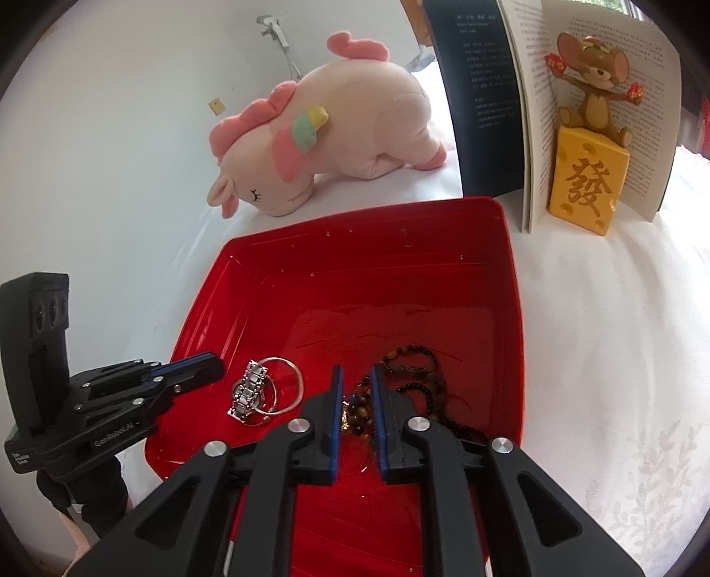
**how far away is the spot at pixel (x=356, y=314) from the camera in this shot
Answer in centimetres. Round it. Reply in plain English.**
Close to 23 cm.

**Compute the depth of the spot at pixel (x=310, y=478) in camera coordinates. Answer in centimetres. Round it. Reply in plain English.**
Close to 6 cm.

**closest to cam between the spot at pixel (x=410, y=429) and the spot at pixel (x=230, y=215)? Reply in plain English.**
Should be the spot at pixel (x=410, y=429).

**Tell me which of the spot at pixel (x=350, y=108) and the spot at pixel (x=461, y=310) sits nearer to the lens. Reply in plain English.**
It's the spot at pixel (x=461, y=310).

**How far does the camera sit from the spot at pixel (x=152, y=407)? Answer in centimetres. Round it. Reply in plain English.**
Depth: 11 cm.

